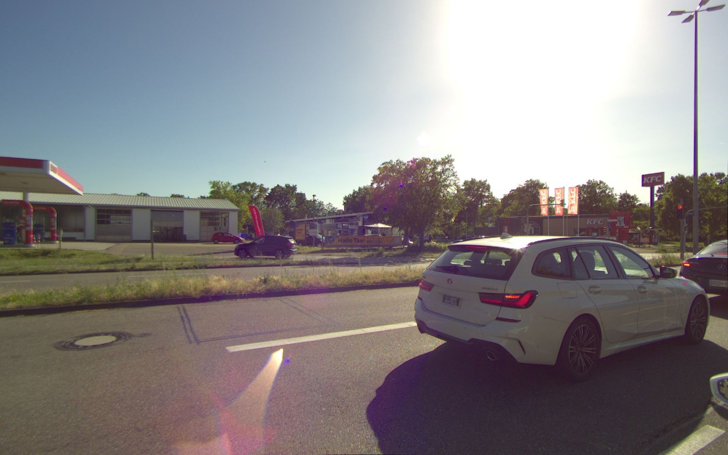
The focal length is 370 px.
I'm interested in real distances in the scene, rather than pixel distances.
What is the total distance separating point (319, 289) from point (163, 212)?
49.6 m

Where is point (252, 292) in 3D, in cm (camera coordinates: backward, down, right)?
(-839, 134, -257)

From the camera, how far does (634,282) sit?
14.5ft

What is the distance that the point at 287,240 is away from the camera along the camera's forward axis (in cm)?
2589

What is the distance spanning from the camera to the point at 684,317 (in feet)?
17.1

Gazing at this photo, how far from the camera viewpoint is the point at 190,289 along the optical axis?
793 centimetres

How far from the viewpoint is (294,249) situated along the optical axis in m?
25.9

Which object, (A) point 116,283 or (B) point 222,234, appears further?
(B) point 222,234

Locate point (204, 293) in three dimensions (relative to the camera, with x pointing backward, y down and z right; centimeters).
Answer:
(-795, 129, -344)

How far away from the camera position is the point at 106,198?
4968cm

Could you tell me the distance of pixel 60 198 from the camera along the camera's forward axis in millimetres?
46031

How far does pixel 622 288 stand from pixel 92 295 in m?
8.64

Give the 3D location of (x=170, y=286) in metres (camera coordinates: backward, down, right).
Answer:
(-7.95, 1.14, -4.18)

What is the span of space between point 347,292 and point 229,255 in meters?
17.3

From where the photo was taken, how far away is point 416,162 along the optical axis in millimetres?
32036

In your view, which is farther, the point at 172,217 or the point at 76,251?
the point at 172,217

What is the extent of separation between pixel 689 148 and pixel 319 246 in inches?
1058

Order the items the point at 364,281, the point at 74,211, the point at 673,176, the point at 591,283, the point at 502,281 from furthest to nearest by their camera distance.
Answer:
the point at 673,176
the point at 74,211
the point at 364,281
the point at 591,283
the point at 502,281

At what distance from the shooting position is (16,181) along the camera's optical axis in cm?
3265

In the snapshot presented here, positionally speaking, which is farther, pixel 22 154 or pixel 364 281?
pixel 22 154

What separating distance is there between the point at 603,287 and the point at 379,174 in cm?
2778

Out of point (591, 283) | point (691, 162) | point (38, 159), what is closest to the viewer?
point (591, 283)

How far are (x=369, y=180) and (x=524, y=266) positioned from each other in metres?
28.8
